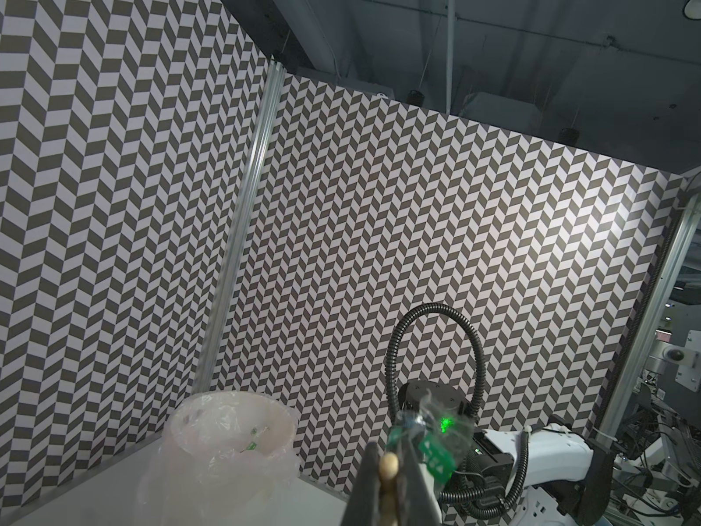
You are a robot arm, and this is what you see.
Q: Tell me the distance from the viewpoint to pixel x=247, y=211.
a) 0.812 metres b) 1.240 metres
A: a)
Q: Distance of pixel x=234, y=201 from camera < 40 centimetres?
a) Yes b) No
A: b)
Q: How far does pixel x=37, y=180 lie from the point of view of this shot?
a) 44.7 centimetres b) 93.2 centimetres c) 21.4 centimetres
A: a)
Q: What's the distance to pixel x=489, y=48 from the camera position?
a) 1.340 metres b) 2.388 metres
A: b)
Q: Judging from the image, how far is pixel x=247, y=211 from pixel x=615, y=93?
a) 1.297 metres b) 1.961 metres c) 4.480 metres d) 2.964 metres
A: d)
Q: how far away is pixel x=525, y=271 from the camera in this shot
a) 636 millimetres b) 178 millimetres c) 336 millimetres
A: a)
